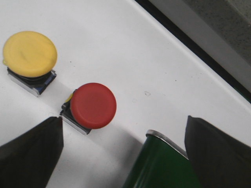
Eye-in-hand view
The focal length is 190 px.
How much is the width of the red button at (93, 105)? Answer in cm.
Maybe 3.9 centimetres.
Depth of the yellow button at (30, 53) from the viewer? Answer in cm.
The depth is 15.1 centimetres.
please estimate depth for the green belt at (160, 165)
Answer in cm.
17.4 centimetres.
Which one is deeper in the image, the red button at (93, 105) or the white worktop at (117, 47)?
The white worktop is more distant.
